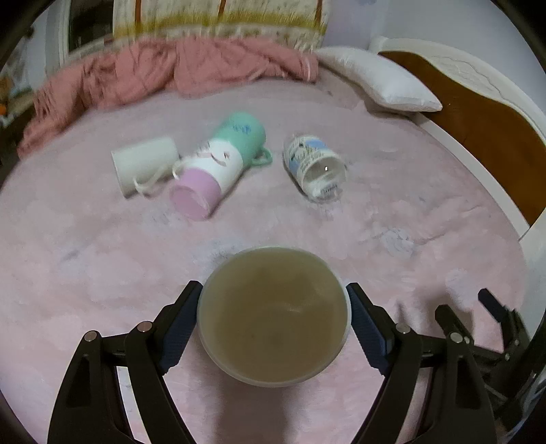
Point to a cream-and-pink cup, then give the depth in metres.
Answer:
[273,316], 0.124 metres

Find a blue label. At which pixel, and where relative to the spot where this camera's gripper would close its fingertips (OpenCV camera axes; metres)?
[294,166], offset (0.037, -0.134, 0.198)

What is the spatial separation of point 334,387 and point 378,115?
94.3 cm

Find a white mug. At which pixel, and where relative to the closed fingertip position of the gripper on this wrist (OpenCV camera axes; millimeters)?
[143, 164], offset (-200, -134, 143)

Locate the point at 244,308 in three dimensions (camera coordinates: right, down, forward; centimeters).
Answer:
(-1.7, 4.9, 12.1)

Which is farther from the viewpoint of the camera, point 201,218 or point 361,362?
point 201,218

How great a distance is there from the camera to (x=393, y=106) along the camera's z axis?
624 millimetres

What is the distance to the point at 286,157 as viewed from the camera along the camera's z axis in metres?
0.36

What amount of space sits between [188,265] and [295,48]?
1257 mm

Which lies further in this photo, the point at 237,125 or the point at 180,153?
the point at 180,153

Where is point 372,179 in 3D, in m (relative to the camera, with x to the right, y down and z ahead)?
(0.211, -0.103, 0.397)

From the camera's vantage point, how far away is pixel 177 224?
0.897ft

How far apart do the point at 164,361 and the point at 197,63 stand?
102.7cm

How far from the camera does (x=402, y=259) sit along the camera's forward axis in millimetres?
265

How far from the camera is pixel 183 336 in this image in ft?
0.27

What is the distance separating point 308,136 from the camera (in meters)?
0.34

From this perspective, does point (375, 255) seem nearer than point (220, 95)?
Yes

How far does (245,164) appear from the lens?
333mm

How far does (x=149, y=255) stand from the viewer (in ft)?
0.77

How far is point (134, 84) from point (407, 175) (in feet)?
3.31
